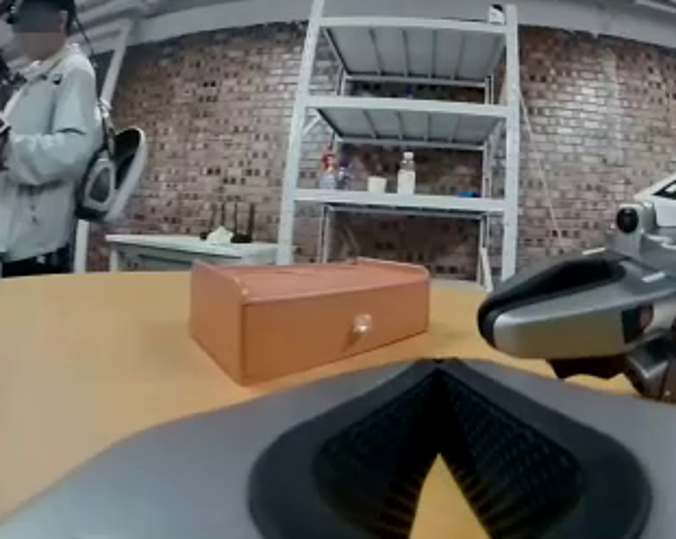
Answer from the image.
Comparing point (420,222) and point (192,70), the more distant object is point (192,70).
The direct distance between point (270,370) and point (190,3) works out to 331.6 cm.
Going straight from point (420,222) to point (253,309) covers 179.6 cm.
From the lens, point (190,3) is about 227.9 cm away.
The vector from point (461,201) to point (192,70) has a length of 234.4 cm.
Point (461,201) is at a depth of 118.8 cm.
Comparing point (253,309) with point (201,290), the nearer to the camera is point (253,309).
From the lens, point (270,370) is about 28.6 cm away.
